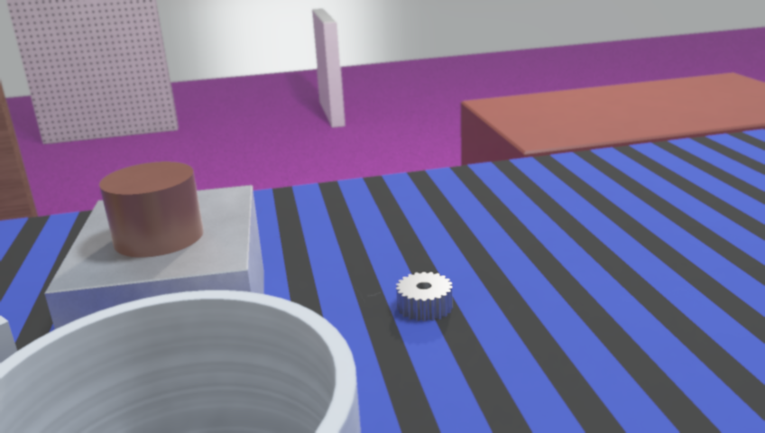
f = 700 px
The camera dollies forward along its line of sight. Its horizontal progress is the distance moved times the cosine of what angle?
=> 24 degrees
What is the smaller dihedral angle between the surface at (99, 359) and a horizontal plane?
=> 90 degrees
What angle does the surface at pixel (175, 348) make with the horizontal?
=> 90 degrees
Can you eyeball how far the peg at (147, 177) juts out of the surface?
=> 3.0 centimeters
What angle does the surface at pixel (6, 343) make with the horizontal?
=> 90 degrees
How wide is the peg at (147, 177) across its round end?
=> 4.1 centimeters
